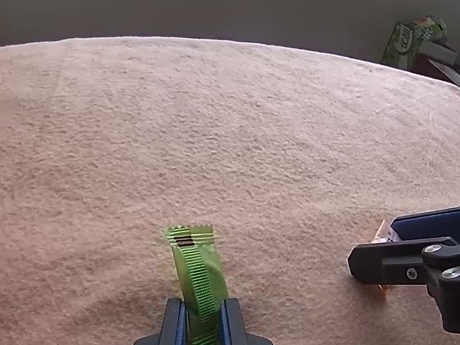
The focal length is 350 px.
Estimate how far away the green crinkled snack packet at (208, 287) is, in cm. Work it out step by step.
Physical span ≈ 1.6 cm
Edge pixels: (181, 294), (225, 284)
Span in the image = √((225 - 181)² + (294 - 284)²) = 45 px
Distance from the camera = focal length × physical span / span in the image = 350 × 1.6 / 45 = 12.4 cm
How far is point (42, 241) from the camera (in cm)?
13.4
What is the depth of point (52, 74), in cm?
22.5
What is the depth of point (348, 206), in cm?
17.9
